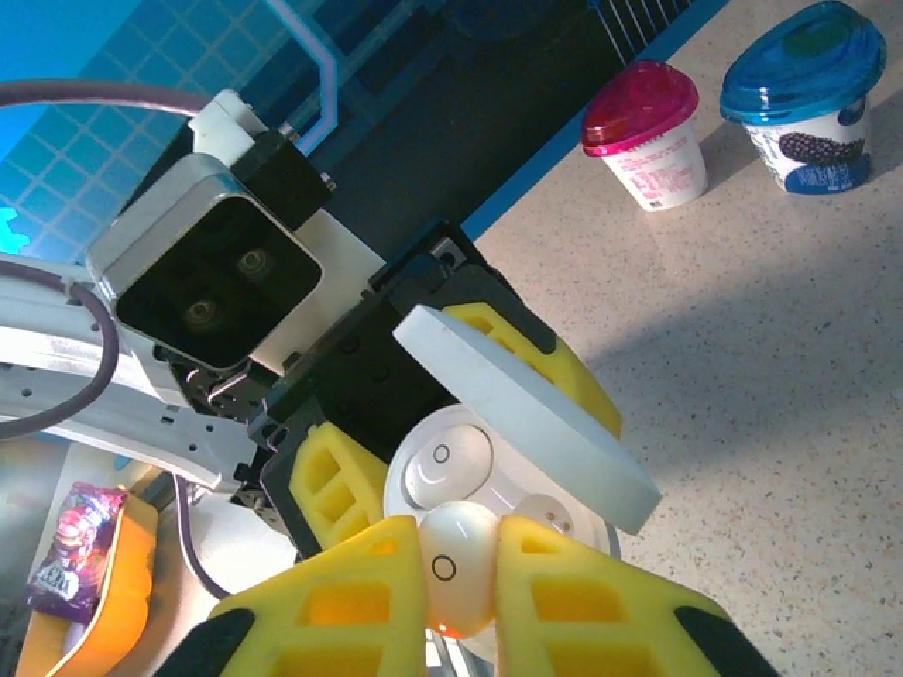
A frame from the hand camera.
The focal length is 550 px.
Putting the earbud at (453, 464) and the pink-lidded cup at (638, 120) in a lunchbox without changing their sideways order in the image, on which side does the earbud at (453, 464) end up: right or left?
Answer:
left
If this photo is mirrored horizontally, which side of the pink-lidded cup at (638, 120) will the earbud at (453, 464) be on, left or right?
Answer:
right
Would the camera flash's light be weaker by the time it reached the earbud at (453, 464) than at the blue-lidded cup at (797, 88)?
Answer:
no
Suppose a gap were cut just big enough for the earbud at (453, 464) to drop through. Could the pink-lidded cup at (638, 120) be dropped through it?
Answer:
no
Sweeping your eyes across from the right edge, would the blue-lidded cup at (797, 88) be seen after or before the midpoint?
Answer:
before
